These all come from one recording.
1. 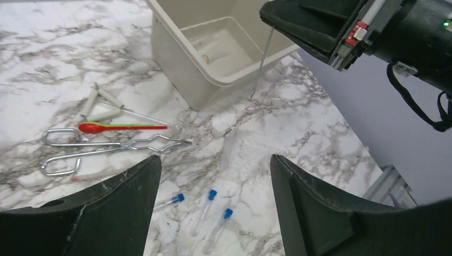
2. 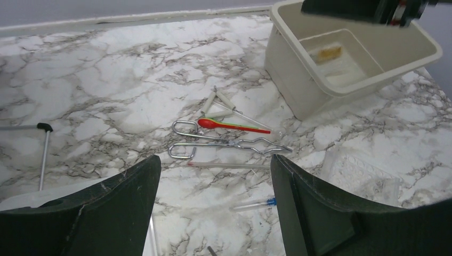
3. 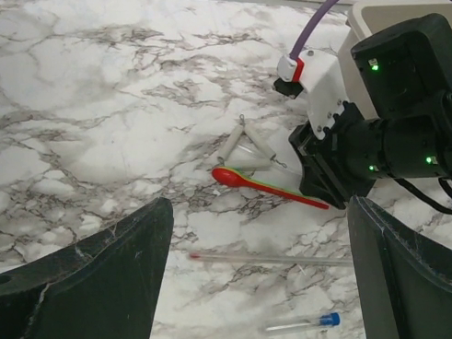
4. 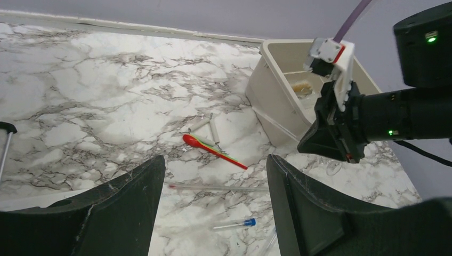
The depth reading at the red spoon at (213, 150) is 465 mm.
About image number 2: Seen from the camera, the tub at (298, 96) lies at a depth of 443 mm.
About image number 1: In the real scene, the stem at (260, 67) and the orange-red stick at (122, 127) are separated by 270 mm, point to point.
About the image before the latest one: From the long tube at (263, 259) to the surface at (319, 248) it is 71 mm.
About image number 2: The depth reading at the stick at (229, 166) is 426 mm.
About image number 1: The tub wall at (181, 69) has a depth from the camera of 418 mm.
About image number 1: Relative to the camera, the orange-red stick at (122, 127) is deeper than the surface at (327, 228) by 340 mm.
